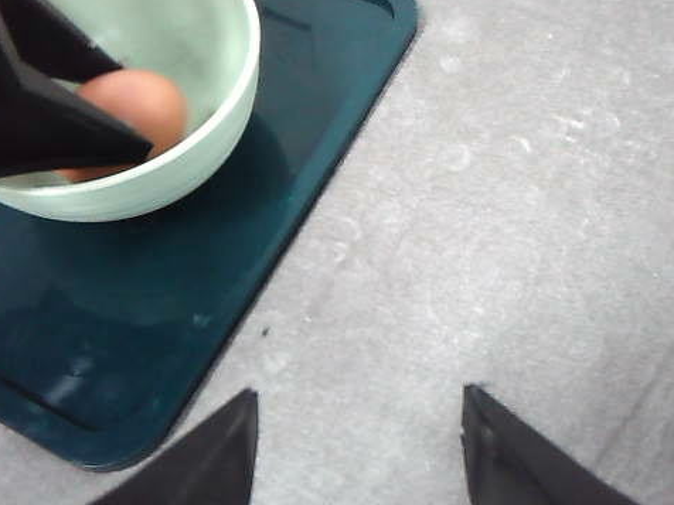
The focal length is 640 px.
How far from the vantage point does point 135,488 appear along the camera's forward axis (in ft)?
0.285

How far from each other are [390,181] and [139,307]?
0.119 meters

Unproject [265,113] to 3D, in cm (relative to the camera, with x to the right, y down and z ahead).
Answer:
(-3.4, -6.5, 30.3)

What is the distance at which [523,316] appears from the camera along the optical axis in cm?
25.3

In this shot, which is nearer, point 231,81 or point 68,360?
point 68,360

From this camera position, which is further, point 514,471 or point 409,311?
point 409,311

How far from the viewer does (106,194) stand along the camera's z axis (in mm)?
220

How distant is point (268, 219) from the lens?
27.5cm

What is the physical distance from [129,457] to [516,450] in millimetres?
172

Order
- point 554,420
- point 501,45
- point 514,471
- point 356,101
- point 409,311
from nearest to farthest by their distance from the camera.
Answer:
point 514,471, point 554,420, point 409,311, point 356,101, point 501,45

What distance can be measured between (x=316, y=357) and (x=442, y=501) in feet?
0.228

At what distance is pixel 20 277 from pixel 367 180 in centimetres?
15.1

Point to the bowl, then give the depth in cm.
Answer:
(163,2), 28.5 cm

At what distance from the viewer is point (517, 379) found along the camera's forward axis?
0.792ft

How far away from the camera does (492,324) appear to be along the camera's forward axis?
252 mm

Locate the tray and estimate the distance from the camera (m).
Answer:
(106,327), 0.256 m

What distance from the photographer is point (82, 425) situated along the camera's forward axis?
23.9cm

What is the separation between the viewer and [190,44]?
289mm

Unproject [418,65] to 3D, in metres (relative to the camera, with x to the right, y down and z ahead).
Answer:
(0.040, -0.093, 0.317)

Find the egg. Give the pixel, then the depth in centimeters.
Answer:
(136,105), 25.3 centimeters
